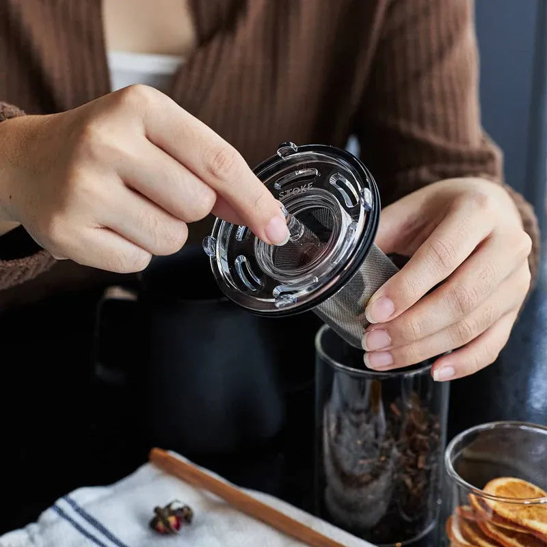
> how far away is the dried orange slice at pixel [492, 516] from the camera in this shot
51.2 cm.
